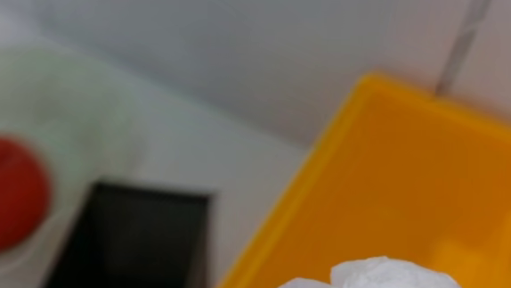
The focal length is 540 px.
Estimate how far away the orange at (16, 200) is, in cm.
37.7
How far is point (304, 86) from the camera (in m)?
0.45
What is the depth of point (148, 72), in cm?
52.1
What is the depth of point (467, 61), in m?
0.38
